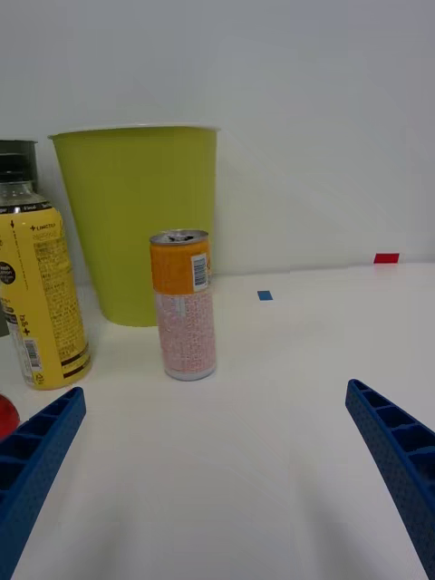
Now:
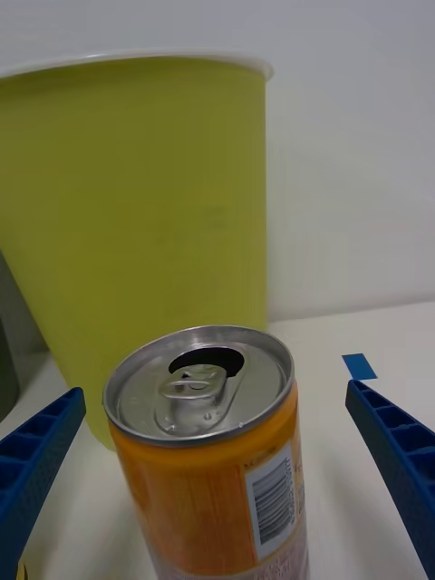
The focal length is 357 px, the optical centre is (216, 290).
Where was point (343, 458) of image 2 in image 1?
[243, 326]
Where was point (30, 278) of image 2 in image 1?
[92, 217]
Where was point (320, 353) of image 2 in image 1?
[244, 290]
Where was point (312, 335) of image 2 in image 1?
[242, 282]
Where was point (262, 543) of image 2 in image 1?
[195, 285]
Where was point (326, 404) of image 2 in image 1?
[241, 308]
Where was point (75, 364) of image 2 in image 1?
[108, 267]
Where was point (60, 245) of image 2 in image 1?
[114, 200]
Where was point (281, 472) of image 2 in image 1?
[202, 262]
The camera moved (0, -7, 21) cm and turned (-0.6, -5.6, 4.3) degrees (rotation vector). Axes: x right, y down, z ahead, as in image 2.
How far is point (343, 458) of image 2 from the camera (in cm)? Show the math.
In image 1: (243, 326)
Lens distortion: small
Without the rotation = (243, 326) rotated by (0.6, 5.6, -4.3) degrees = (281, 319)
Parallax in y = 319 - 458 = -139 px
Pixels from centre = 319 - 290 = 29 px
Depth = (focal length * move down - pixels from centre * move ahead) / parallax = (357 * (-7) - 29 * 21) / (-139) = (-2499 - 609) / (-139) = -3108 / (-139) = 22.4 cm
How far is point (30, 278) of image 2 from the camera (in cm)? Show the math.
In image 1: (92, 217)
Lens distortion: small
Without the rotation = (92, 217) rotated by (0.6, 5.6, -4.3) degrees = (125, 223)
Parallax in x = 125 - 30 = 95 px
Pixels from centre = 125 - 216 = -91 px
Depth = (focal length * move right - pixels from centre * move ahead) / parallax = (357 * 0 - (-91) * 21) / 95 = (0 - (-1911)) / 95 = 1911 / 95 = 20.1 cm
